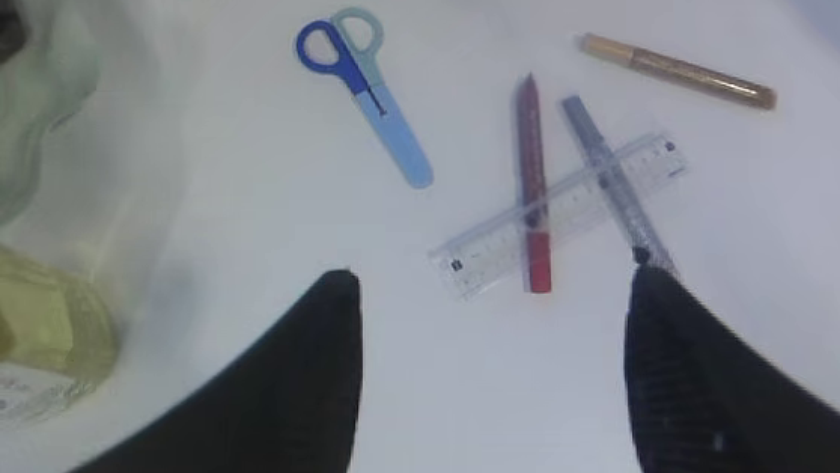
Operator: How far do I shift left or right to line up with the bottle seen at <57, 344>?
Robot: 7.1in left
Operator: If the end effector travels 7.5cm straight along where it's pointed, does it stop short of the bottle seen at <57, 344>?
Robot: yes
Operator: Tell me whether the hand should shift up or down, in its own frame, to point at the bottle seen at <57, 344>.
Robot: down
